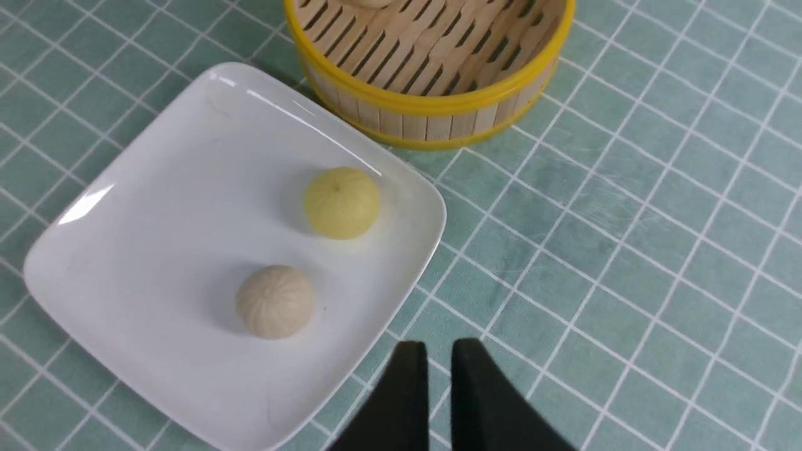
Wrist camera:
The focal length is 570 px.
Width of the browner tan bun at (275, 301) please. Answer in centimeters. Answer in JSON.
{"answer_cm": 5.1}
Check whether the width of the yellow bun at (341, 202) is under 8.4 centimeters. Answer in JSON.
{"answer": true}
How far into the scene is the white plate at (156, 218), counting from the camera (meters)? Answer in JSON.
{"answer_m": 0.447}
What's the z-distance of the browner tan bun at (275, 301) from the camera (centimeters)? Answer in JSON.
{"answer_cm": 37.7}
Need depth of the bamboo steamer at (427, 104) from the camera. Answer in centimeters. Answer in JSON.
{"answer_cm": 40.8}
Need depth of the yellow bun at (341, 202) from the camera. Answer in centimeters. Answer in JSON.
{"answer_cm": 40.0}
